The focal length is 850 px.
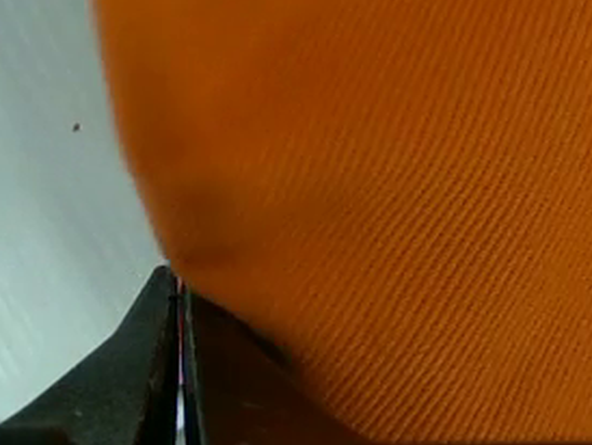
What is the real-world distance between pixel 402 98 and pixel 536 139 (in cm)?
2.1

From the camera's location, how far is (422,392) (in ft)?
0.411

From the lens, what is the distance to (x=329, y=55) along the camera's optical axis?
0.128 m

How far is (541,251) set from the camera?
13.0 cm

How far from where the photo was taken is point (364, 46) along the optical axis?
128 millimetres

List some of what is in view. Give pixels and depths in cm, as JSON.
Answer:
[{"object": "trousers", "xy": [517, 44], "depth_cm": 12.9}]

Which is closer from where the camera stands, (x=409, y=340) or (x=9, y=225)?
(x=409, y=340)

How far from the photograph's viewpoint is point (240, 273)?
0.127 metres

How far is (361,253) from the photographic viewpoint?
0.126 m

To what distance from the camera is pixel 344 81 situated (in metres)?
0.127

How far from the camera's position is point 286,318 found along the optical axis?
125 mm

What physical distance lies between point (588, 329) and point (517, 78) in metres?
0.039

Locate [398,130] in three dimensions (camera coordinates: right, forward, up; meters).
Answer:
(0.015, 0.126, 0.014)

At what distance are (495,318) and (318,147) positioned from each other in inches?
1.40

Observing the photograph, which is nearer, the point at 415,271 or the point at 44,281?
the point at 415,271

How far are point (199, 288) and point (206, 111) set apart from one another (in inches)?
1.09

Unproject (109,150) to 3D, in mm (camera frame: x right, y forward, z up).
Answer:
(-56, 248, 22)

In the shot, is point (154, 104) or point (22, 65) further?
point (22, 65)
